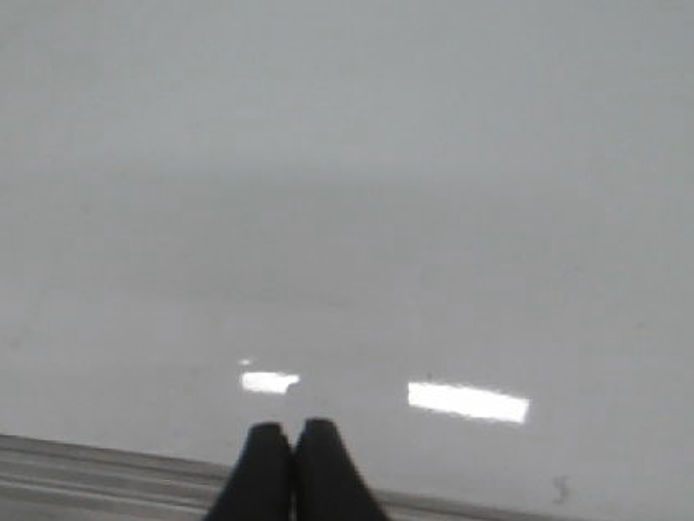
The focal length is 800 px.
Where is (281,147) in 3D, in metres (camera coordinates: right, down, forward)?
(-0.013, -0.023, 0.164)

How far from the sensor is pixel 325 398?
6.38 inches

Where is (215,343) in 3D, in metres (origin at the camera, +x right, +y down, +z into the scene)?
(-0.027, 0.017, 0.162)

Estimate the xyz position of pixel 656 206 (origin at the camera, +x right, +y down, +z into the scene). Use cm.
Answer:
(6.1, -1.1, 16.4)

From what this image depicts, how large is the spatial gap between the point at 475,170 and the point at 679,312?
0.158 feet

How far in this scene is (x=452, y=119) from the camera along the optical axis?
165mm

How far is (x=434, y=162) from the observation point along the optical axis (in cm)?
16.5

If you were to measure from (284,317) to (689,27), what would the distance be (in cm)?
9.9

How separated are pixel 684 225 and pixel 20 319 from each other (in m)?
0.134

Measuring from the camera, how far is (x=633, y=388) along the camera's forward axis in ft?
0.533

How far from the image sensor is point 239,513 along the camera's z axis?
0.086 m

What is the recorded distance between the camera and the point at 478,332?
0.535 ft

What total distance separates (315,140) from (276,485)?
0.088 metres

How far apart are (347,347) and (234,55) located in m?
0.064

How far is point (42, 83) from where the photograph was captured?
0.539 ft

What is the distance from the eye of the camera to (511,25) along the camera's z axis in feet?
0.545

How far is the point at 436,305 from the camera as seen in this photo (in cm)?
16.3
